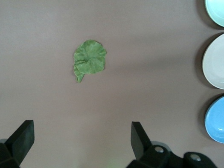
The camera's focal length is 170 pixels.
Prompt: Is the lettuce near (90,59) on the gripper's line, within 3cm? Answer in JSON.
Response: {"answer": false}

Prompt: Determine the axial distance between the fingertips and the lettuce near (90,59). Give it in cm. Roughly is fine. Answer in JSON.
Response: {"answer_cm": 38}

